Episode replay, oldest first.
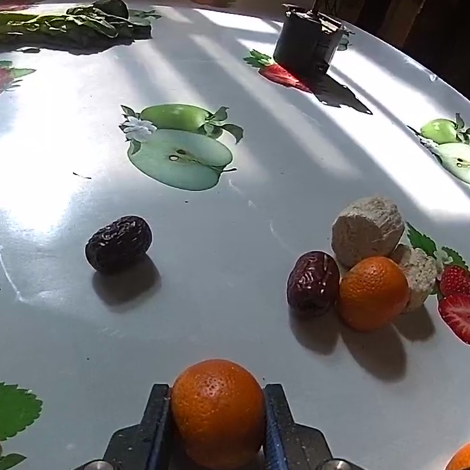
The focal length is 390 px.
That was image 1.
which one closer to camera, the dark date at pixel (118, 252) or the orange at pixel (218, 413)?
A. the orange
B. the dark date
A.

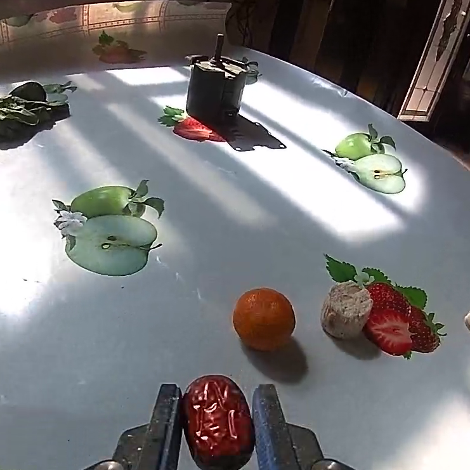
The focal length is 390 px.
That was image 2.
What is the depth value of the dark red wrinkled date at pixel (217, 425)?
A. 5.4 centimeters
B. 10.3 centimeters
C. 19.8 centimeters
B.

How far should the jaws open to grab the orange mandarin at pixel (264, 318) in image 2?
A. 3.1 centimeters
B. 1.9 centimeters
A.

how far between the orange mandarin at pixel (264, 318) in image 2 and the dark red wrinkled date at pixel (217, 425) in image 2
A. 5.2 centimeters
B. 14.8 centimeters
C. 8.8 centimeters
C.

